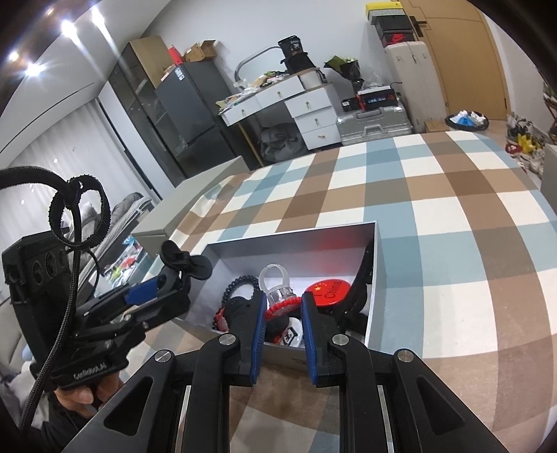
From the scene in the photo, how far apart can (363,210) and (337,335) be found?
0.211 meters

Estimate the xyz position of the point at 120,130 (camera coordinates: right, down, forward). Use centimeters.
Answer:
(-235.3, -160.8, 208.7)

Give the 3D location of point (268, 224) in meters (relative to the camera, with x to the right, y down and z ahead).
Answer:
(-0.025, -0.028, 0.336)

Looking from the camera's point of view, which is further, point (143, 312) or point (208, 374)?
point (143, 312)

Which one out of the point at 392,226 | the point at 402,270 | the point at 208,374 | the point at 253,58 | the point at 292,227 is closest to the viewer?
the point at 208,374

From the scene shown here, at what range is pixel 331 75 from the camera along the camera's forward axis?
4.626 feet

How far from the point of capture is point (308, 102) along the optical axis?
52.94 inches

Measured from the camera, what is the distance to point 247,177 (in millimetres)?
566

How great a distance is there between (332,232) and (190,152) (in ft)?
8.119

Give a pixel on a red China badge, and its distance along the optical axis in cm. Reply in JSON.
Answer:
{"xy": [327, 293], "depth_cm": 17.7}

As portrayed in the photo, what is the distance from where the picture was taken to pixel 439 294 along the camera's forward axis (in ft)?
0.452

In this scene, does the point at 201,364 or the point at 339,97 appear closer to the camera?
the point at 201,364

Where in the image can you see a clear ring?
(279, 289)

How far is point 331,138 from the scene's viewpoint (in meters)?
1.506

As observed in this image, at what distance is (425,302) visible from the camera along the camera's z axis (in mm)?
140

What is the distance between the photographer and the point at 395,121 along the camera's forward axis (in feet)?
3.326

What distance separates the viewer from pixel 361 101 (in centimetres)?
103.5

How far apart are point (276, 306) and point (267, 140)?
6.541ft

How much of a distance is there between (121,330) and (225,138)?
2024mm

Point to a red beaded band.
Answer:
(279,308)
